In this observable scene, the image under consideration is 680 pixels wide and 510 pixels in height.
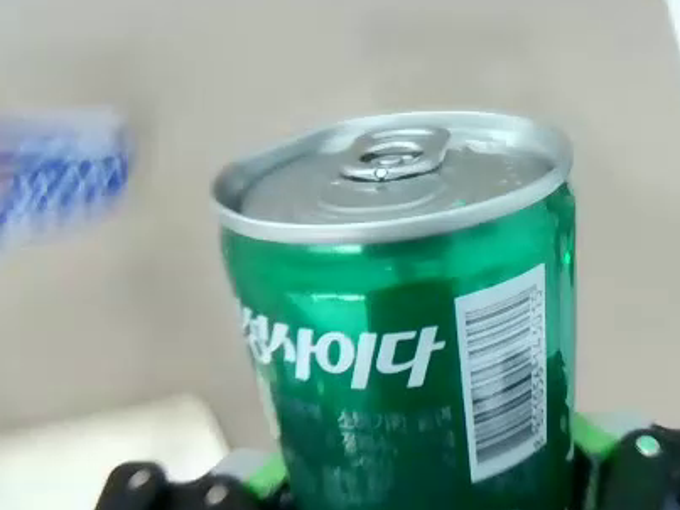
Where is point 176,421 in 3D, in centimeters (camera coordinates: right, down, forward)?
(-11.3, 11.3, 40.0)

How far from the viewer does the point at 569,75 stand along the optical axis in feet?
0.975

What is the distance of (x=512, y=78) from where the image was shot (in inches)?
11.96

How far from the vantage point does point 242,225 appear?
0.090 meters

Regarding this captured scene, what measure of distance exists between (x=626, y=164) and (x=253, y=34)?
21.7cm

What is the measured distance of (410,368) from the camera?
8.6 centimetres

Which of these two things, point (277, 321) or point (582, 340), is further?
point (582, 340)

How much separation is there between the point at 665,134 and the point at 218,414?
0.326 metres

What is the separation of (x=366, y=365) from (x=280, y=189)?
1.25 inches

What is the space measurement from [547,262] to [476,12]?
0.820ft

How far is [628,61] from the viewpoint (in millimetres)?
289

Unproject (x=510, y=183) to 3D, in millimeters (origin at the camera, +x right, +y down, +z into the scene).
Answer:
(25, -11, 88)

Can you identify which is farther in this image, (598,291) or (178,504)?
(598,291)

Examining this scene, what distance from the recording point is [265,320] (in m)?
0.093

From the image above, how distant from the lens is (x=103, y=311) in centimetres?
39.0

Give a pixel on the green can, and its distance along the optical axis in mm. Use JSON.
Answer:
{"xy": [417, 360], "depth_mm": 85}

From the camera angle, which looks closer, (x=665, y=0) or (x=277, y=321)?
(x=277, y=321)

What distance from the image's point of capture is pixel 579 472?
0.373 feet
